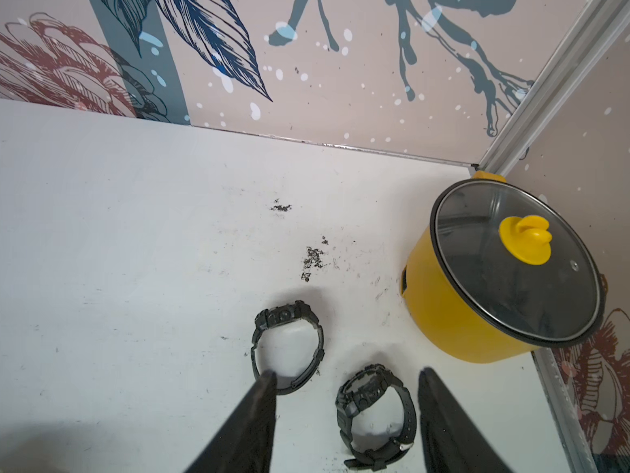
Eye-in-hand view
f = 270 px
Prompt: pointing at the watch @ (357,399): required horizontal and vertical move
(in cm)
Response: right: 0.6; down: 14.9

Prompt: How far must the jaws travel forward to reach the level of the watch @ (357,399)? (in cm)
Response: 9.1

